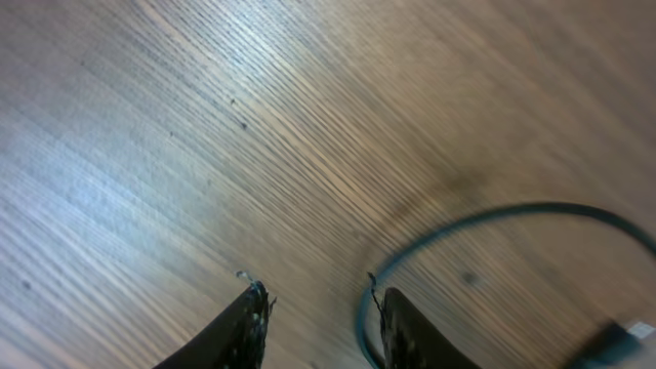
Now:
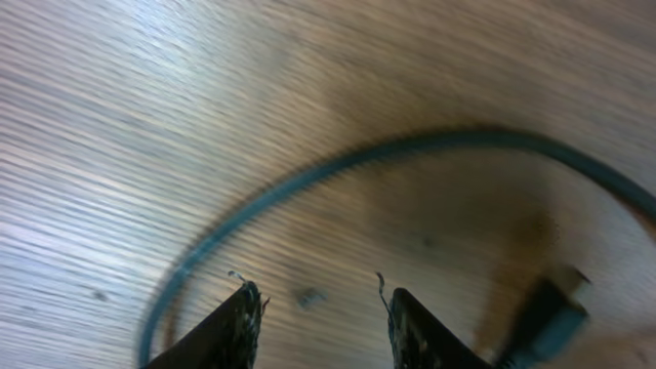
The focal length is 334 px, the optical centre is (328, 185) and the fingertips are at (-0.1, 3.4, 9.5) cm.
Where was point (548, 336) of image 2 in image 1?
[613, 349]
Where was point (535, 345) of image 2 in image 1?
[602, 355]
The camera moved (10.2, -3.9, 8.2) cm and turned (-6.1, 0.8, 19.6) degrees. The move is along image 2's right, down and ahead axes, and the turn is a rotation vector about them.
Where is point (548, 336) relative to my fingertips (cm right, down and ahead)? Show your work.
Same point in image 1: (613, 349)
Lens distortion: small
Without the rotation = (613, 349) rotated by (6.1, -0.8, -19.6) degrees = (628, 208)
Shift in y = 208 - 336 = -128 px
Pixels from centre = 208 - 185 = 23 px
Depth = (focal length × move down - pixels from centre × move ahead) / shift = (334 × (-3.9) - 23 × 8.2) / (-128) = (-1302.6 - 188.6) / (-128) = -1491.2 / (-128) = 11.7 cm
Right of the camera ≈ 7.9 cm
Down from the camera ≈ 5.3 cm
From the fingertips = (right, down, depth) - fingertips = (7.9, 5.3, 11.7) - (-0.1, 3.4, 9.5) = (8.0, 1.9, 2.2) cm
Between the fingers? no
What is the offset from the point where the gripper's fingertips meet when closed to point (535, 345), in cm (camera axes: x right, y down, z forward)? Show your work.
Same point in image 1: (602, 355)
Lens distortion: small
Without the rotation = (602, 355) rotated by (6.1, -0.8, -19.6) degrees = (619, 217)
Shift in y = 217 - 345 = -128 px
Pixels from centre = 217 - 185 = 32 px
Depth = (focal length × move down - pixels from centre × move ahead) / shift = (334 × (-3.9) - 32 × 8.2) / (-128) = (-1302.6 - 262.4) / (-128) = -1565 / (-128) = 12.2 cm
Right of the camera ≈ 7.7 cm
Down from the camera ≈ 6.0 cm
From the fingertips = (right, down, depth) - fingertips = (7.7, 6.0, 12.2) - (-0.1, 3.4, 9.5) = (7.8, 2.6, 2.7) cm
Between the fingers? no
